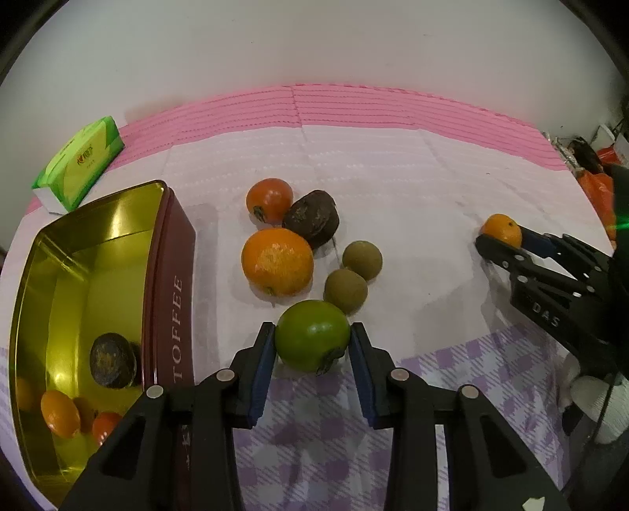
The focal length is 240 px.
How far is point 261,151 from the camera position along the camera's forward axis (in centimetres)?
21.7

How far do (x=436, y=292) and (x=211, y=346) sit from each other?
0.491ft

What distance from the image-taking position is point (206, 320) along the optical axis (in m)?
0.14

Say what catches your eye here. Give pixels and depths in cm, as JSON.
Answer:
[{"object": "green fruit", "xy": [312, 335], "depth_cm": 10.4}, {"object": "open toffee tin", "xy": [173, 275], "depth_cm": 12.0}, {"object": "cloth", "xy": [393, 189], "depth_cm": 19.6}]

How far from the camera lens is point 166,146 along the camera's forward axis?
0.23 metres

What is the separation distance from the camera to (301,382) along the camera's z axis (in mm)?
123

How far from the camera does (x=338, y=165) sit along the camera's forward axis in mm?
208

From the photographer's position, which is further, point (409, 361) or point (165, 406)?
point (409, 361)

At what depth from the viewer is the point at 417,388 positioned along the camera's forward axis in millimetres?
67

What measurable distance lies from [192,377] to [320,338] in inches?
3.24

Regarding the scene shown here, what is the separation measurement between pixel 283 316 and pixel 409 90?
440 millimetres

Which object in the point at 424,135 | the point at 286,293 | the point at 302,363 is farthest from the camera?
the point at 424,135

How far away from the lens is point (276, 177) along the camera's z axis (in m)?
0.20

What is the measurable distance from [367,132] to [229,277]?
0.713 ft

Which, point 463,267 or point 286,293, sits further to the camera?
point 463,267

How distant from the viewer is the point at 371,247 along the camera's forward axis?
0.14m

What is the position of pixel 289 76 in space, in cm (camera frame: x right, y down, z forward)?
(-3.6, -30.1, 29.5)

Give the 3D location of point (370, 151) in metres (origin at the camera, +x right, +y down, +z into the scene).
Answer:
(0.059, -0.118, 0.222)
